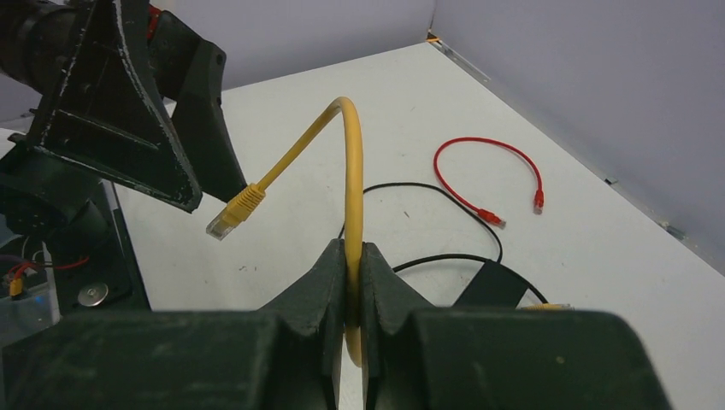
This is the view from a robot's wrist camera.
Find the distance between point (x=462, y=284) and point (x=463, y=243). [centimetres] Estimated: 6.5 cm.
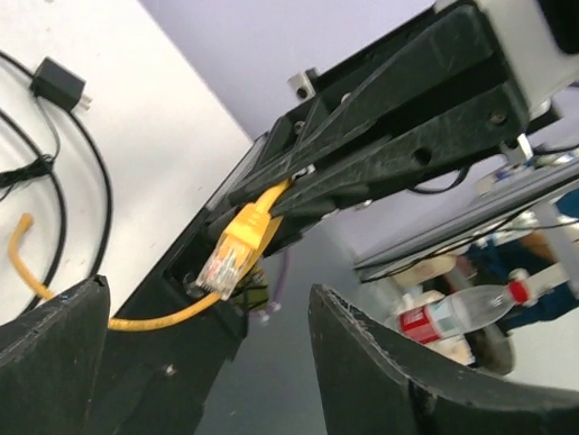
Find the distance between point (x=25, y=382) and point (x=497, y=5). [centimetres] Estimated: 21.3 cm.
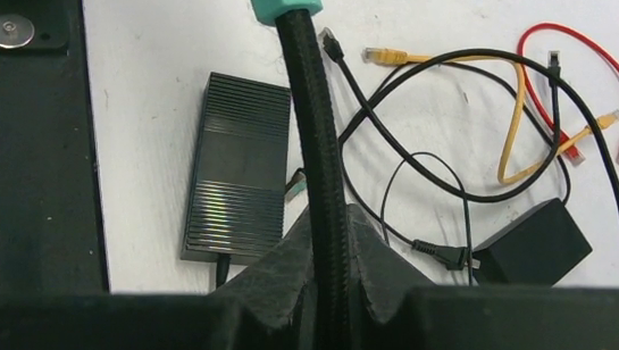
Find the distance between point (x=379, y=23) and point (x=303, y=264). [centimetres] Estimated: 44.0 cm.
